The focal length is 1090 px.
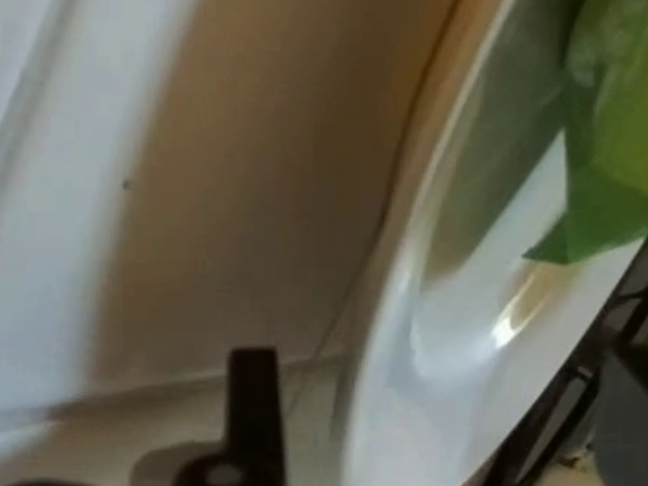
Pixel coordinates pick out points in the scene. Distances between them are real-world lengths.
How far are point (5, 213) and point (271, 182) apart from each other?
2.26 inches

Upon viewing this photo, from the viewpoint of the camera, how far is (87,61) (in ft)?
0.374

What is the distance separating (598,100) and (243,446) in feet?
0.296

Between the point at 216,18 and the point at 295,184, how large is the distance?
1.81 inches

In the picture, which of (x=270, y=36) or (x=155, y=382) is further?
(x=155, y=382)

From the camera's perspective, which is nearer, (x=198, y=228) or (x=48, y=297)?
(x=48, y=297)

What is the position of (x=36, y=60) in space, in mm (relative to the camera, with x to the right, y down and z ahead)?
(-28, -18, 107)

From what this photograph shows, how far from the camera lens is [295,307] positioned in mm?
195

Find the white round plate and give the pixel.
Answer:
[422,452]

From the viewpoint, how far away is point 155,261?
14.6cm

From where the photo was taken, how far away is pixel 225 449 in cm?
13.1

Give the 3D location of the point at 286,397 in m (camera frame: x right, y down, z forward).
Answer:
(-0.007, 0.029, 0.207)

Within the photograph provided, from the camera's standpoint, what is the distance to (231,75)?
140 millimetres

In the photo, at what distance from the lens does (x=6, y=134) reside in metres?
0.108

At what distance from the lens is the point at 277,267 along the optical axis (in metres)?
0.180

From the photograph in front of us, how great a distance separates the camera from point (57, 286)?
0.424ft

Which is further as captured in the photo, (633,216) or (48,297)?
(633,216)
